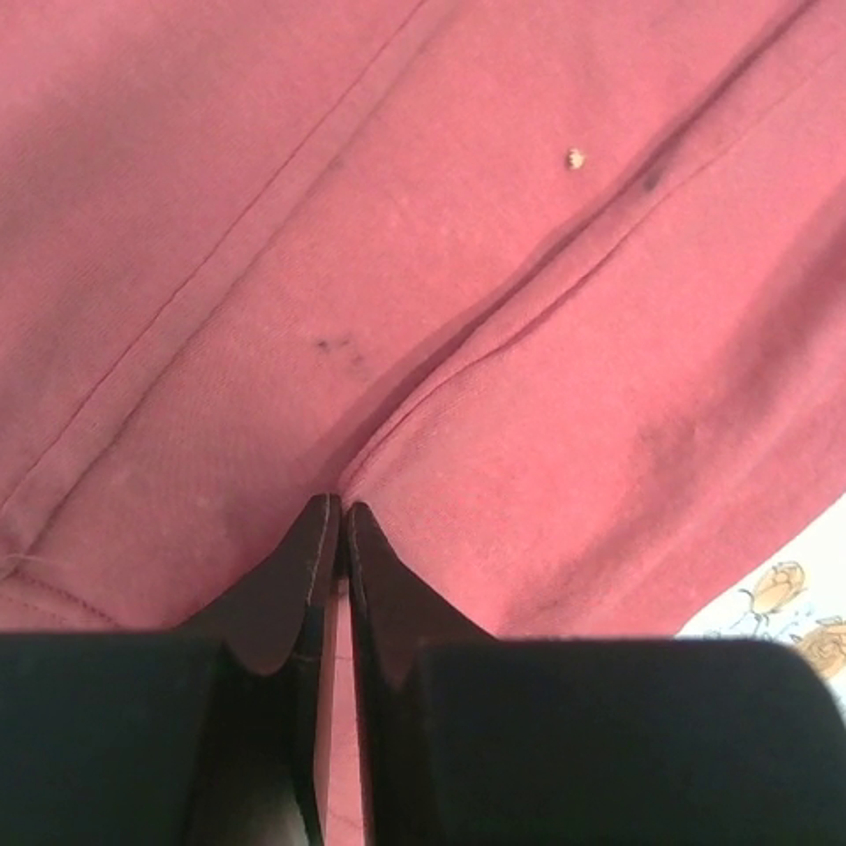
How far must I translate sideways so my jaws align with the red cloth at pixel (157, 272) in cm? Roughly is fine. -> left by 3
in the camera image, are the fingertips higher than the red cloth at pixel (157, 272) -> no
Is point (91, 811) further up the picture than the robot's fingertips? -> no
